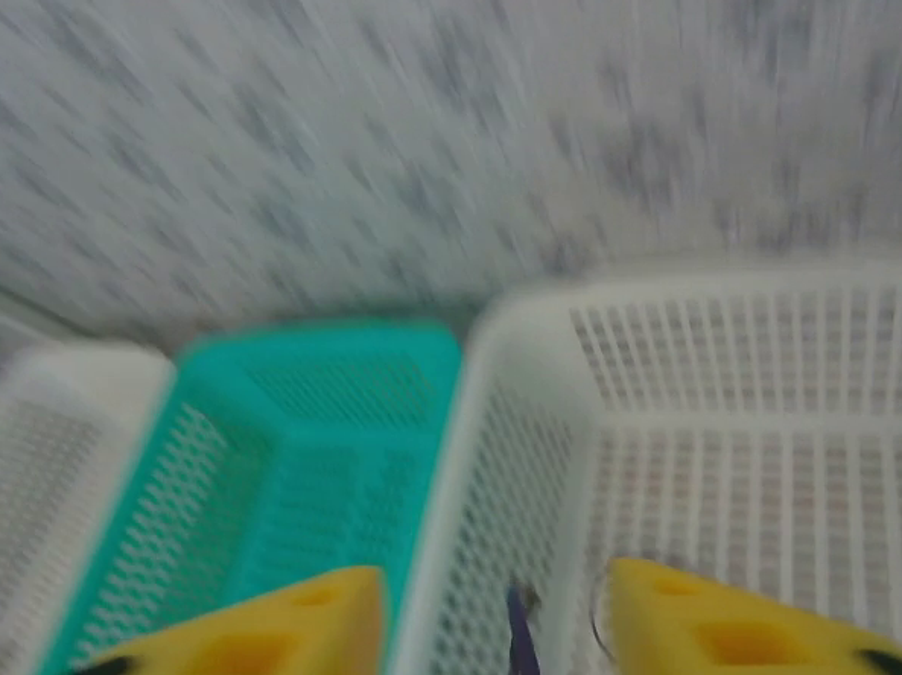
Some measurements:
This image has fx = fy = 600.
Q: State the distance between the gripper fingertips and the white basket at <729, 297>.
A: about 237 millimetres
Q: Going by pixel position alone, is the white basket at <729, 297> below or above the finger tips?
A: above
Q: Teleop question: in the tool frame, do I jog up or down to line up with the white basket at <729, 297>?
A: down
